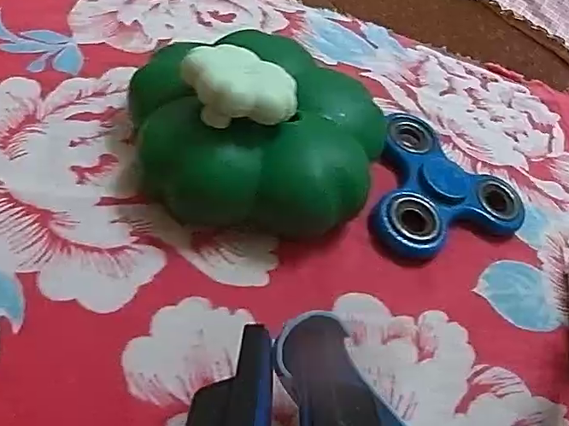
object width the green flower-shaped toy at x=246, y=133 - 0.091 metres.
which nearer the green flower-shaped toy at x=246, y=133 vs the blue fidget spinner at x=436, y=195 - The green flower-shaped toy.
